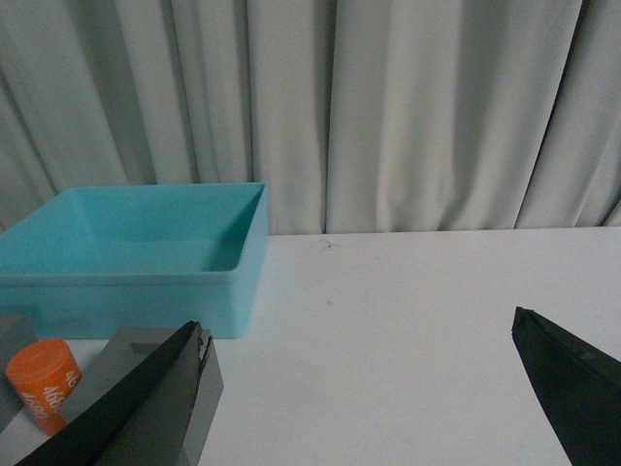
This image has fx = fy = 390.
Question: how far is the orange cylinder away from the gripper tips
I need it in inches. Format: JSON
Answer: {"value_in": 12.8}

